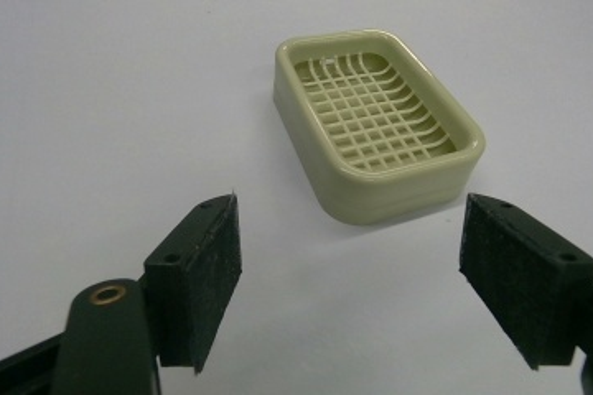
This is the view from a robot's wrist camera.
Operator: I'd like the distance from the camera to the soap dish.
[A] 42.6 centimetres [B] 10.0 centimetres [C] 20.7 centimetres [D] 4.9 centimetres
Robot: [C]
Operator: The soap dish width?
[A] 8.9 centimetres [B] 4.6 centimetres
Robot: [A]
